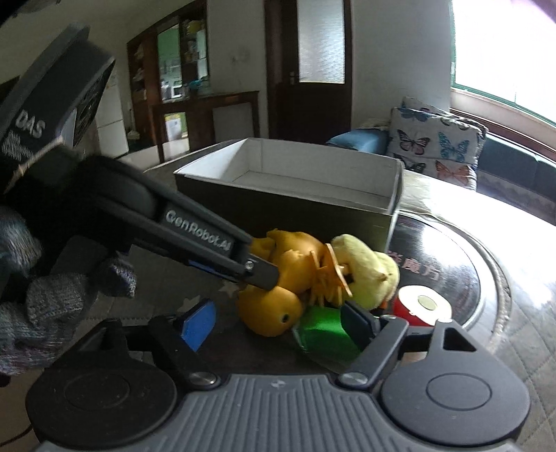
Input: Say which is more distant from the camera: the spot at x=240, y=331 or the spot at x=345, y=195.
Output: the spot at x=345, y=195
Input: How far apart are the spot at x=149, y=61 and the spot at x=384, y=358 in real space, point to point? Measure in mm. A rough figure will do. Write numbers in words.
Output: four thousand six hundred eight millimetres
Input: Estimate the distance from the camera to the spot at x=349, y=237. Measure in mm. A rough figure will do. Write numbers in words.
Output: two hundred thirteen millimetres
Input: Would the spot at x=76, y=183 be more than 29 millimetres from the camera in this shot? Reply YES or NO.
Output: YES
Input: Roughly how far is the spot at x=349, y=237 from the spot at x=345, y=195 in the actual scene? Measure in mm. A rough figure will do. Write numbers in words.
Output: one hundred ninety-six millimetres
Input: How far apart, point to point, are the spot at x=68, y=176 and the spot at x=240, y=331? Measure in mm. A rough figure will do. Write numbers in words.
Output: one hundred seventy millimetres
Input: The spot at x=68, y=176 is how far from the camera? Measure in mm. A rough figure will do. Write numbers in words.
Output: seventy millimetres
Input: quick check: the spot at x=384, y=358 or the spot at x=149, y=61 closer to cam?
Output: the spot at x=384, y=358
